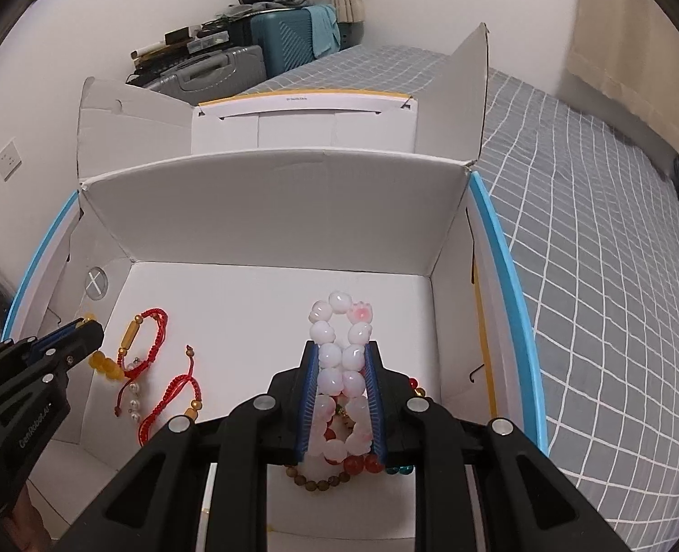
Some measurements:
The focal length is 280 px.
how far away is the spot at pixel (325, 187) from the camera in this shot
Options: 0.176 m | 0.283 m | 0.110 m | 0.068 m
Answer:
0.176 m
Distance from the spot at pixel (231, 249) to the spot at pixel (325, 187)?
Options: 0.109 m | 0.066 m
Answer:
0.109 m
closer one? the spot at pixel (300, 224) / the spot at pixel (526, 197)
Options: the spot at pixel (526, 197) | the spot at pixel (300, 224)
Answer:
the spot at pixel (300, 224)
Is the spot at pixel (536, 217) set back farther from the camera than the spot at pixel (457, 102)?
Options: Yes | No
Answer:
Yes
